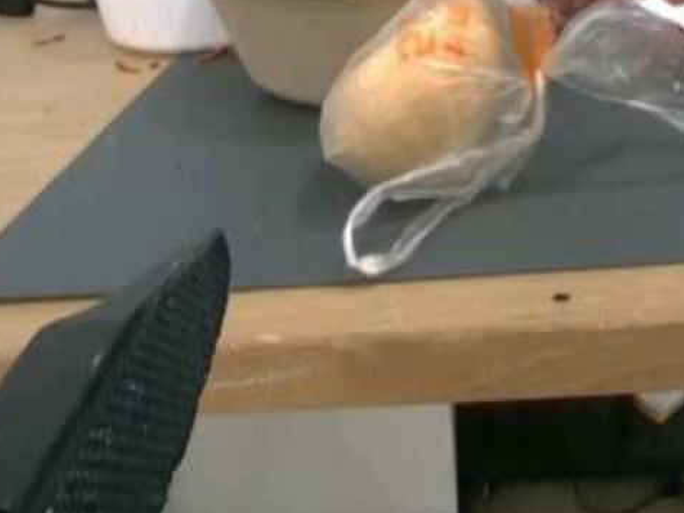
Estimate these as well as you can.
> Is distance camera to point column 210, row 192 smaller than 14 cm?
No.
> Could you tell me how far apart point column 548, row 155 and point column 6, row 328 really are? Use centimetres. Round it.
Estimated: 23 cm.
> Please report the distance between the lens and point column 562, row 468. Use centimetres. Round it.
Approximately 119 cm.
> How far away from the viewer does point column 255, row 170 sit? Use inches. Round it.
Somewhere near 14 in.
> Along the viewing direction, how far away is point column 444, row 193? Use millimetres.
The depth is 283 mm.
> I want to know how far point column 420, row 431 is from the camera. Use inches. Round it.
44 in, roughly.
